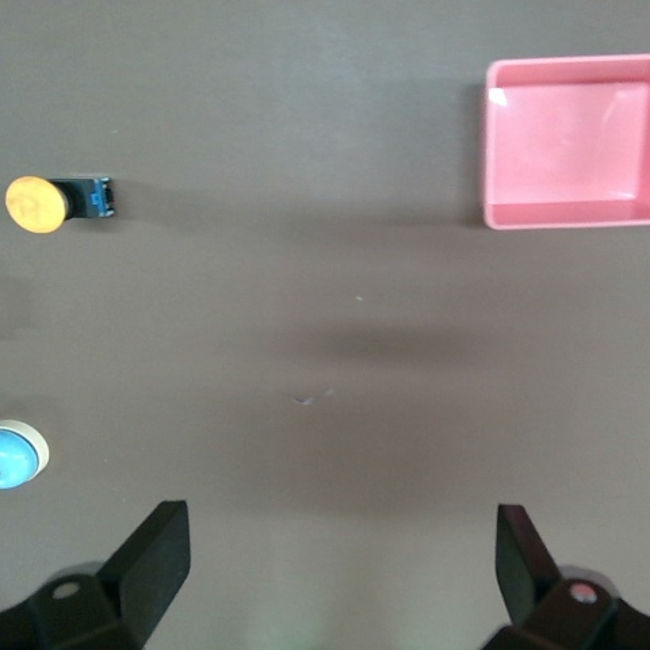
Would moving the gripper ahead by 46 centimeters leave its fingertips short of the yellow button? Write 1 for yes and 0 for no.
0
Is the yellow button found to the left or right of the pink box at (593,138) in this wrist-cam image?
Left.
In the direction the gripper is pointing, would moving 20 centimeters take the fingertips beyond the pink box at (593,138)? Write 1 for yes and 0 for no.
0
